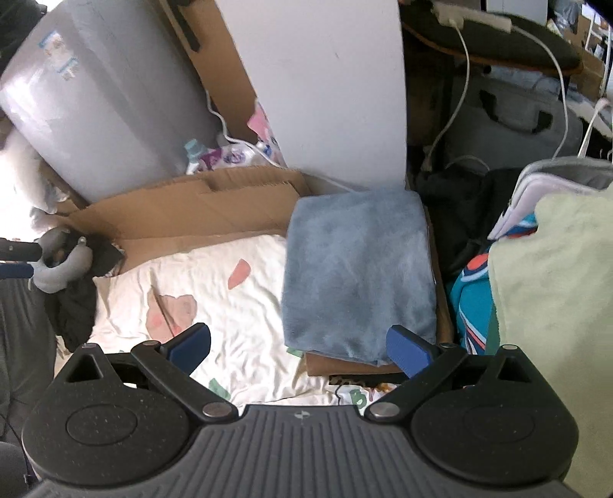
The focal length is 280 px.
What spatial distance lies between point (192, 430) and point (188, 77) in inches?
34.77

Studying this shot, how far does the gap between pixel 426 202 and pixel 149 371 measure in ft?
1.89

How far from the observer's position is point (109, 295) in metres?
0.77

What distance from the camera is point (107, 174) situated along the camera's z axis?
0.67 metres

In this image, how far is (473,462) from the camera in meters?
0.04

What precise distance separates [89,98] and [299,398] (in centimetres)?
82.1

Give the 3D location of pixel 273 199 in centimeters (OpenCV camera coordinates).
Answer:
(-5.4, -13.0, 57.2)

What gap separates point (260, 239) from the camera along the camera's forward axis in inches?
27.86

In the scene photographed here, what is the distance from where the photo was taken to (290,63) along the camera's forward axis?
0.34 metres

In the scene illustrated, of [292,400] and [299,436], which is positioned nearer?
[299,436]

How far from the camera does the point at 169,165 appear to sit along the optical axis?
2.192 ft

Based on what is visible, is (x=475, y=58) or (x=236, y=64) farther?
(x=236, y=64)

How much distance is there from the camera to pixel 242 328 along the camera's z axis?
61.8 centimetres

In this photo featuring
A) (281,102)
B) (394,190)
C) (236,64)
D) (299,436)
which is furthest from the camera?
(236,64)

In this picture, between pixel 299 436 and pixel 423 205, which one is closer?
pixel 299 436

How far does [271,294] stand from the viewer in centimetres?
63.2

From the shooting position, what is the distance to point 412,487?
0.111ft

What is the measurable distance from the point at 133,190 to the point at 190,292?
1.091 feet

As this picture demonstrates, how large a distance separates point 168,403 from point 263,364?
21.52 inches

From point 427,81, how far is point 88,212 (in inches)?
44.12

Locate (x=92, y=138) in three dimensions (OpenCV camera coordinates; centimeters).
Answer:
(-54.9, -33.0, 54.2)

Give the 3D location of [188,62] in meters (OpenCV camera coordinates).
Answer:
(-0.327, -0.587, 0.627)

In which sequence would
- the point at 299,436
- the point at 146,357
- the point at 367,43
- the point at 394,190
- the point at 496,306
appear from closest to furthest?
the point at 299,436
the point at 146,357
the point at 496,306
the point at 367,43
the point at 394,190
